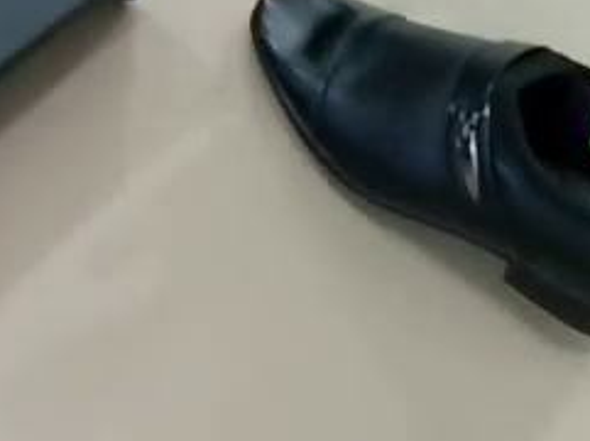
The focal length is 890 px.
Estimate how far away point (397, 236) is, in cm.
47.1
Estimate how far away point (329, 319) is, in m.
0.445
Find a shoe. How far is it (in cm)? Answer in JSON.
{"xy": [451, 128], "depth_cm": 41.1}
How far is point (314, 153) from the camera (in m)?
0.464
